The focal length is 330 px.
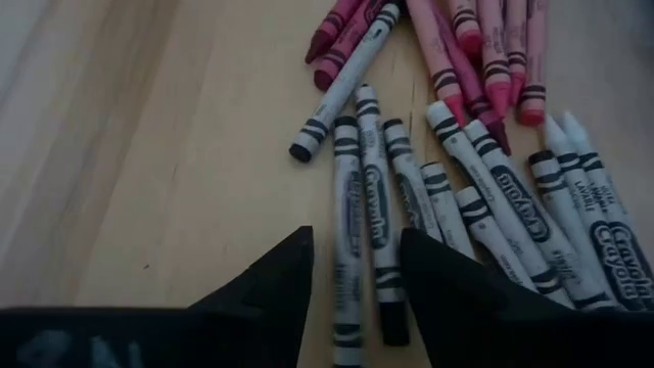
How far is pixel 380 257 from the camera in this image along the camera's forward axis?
104mm

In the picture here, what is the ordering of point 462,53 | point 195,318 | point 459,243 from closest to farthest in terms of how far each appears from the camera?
1. point 195,318
2. point 459,243
3. point 462,53

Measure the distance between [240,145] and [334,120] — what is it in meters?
0.04

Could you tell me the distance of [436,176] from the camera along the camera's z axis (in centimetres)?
11.5

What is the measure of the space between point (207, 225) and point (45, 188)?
57mm

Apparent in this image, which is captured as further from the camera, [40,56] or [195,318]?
[40,56]

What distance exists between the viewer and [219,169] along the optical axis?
117 mm

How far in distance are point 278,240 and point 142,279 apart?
0.04 m

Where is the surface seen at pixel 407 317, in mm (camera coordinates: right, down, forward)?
(24, 40, 101)

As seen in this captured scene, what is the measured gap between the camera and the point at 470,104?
0.414 ft

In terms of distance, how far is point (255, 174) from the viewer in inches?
4.62

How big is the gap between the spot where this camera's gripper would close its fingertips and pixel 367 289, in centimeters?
1.4

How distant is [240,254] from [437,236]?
2.54 inches

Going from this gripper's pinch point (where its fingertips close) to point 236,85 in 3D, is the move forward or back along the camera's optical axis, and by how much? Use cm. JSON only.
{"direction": "forward", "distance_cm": 1.9}

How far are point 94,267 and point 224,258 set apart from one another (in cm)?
4.0

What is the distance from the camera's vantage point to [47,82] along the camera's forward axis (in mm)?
124

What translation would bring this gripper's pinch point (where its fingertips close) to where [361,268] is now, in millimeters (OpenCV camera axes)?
(0, 7, -4)

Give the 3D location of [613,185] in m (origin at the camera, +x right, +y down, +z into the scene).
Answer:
(0.110, -0.001, 0.126)

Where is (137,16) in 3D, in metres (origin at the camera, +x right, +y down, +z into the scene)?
(-0.080, -0.071, 0.136)

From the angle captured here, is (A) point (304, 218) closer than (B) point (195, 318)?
No

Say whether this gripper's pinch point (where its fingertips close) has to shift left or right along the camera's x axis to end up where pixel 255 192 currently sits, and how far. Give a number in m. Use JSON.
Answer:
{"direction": "left", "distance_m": 0.036}

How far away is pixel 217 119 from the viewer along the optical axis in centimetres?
12.3

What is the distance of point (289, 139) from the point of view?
0.12 meters

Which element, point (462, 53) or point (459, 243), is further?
point (462, 53)

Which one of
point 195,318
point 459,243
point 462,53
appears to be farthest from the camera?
point 462,53

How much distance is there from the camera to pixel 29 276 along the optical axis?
0.10 meters
